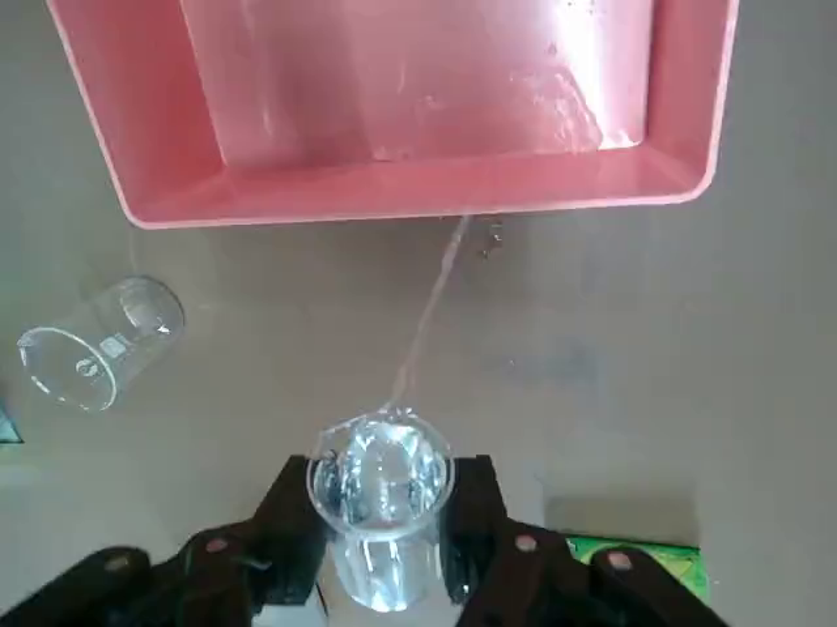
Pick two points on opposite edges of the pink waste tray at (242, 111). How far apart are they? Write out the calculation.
Physical span: about 31.7 cm
Opposite edges: (90, 114), (721, 114)
Span in the image = 721 - 90 = 631 px
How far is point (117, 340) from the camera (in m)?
0.405
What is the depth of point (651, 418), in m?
0.416
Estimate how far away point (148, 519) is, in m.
0.617
